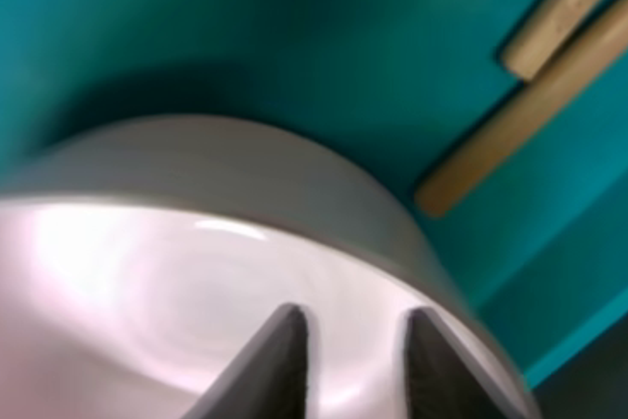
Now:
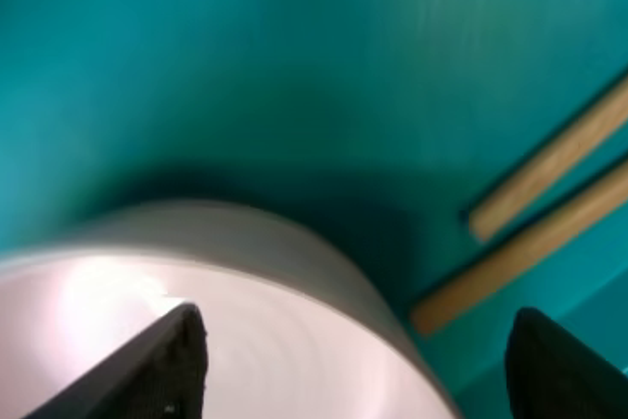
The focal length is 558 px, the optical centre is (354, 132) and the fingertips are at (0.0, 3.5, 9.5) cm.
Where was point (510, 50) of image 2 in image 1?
out of view
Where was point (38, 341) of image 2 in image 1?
[17, 276]
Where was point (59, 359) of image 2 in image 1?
[44, 293]
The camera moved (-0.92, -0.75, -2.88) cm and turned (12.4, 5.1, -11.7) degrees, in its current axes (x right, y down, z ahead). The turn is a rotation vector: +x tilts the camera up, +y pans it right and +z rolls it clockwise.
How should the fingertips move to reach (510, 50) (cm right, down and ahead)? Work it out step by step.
In image 1: out of view, so can't triangulate
Estimated depth: about 12.7 cm
Right of the camera = (x - centre x) * depth / focal length = (510 - 354) * 12.7 / 558 = 3.6 cm
Down from the camera = (y - centre y) * depth / focal length = (50 - 132) * 12.7 / 558 = -1.9 cm
Offset = (right, down, depth) - fingertips = (3.6, -1.9, 12.7) - (0.0, 3.5, 9.5) = (3.6, -5.4, 3.2) cm
Between the fingers? no
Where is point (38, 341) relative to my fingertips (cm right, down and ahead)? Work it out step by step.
In image 1: (17, 276)
Lens distortion: small
Corrected for the turn = (17, 276) rotated by (-12.4, -5.1, 11.7) degrees = (-123, 338)
Parallax in x = -123 - 38 = -161 px
Pixels from centre = -123 - 354 = -477 px
Depth = (focal length * move right - pixels from centre * move ahead) / parallax = (558 * (-0.92) - (-477) * (-2.88)) / (-161) = (-513.36 - 1373.76) / (-161) = -1887.12 / (-161) = 11.7 cm
Right of the camera = (x - centre x) * depth / focal length = (38 - 354) * 11.7 / 558 = -6.6 cm
Down from the camera = (y - centre y) * depth / focal length = (341 - 132) * 11.7 / 558 = 4.4 cm
Offset = (right, down, depth) - fingertips = (-6.6, 4.4, 11.7) - (0.0, 3.5, 9.5) = (-6.6, 0.9, 2.2) cm
Between the fingers? no
